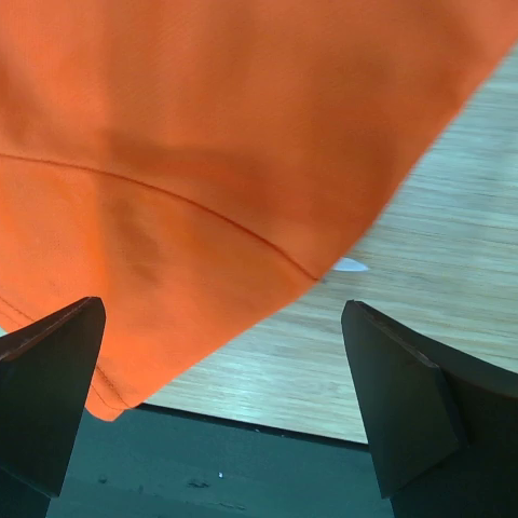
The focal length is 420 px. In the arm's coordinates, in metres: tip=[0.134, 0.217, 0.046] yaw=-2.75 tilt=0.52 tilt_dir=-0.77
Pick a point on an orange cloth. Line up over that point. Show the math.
Orange cloth: at (172, 159)
Where the gripper would land: (236, 274)
Gap right in the image ~ -0.026 m
Gap up in the image ~ 0.047 m
Image right, in the arm's axes = (cos(yaw), sin(yaw)) = (cos(-2.75), sin(-2.75)) = (-0.924, -0.382)
Image up, in the arm's axes = (-sin(yaw), cos(yaw)) = (0.382, -0.924)
Move = gap right * image right + gap up * image up = -0.026 * (-0.924, -0.382) + 0.047 * (0.382, -0.924) = (0.042, -0.033) m
Target = tip + move = (0.134, 0.217) + (0.042, -0.033) = (0.176, 0.184) m
Distance to move = sqrt(0.042**2 + (-0.033)**2) = 0.053 m
Already lined up (within 0.02 m)? 0.053 >= 0.02, so no
